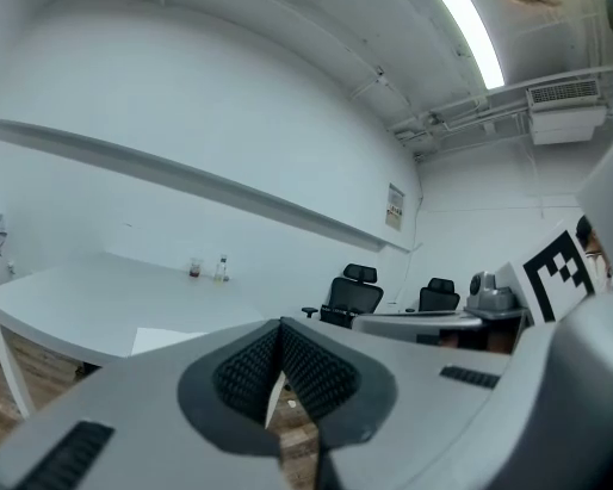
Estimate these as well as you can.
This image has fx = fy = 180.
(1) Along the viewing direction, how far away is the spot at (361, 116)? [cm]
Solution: Approximately 192.9cm.
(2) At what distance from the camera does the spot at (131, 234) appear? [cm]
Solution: Approximately 89.7cm.
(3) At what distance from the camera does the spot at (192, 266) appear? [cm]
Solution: Approximately 108.1cm.
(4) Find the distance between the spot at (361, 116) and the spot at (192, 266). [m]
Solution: Approximately 2.456m.
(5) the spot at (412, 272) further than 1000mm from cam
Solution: Yes.
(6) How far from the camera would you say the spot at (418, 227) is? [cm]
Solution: Approximately 273.4cm.
